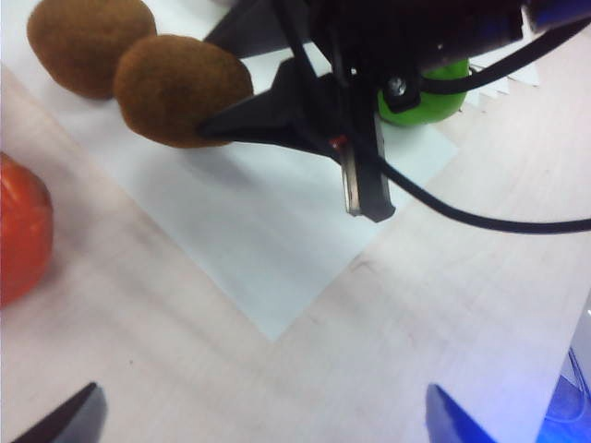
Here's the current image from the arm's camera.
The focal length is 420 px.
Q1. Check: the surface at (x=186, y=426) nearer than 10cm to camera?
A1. no

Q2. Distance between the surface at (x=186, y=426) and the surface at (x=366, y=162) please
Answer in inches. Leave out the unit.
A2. 5.8

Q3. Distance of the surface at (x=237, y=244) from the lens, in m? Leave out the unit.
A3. 0.246

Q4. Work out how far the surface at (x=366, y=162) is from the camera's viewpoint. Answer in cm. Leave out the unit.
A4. 16.6

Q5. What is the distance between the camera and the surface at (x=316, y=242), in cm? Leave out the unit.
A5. 25.9

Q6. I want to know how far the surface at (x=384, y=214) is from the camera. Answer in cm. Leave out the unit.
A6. 17.0

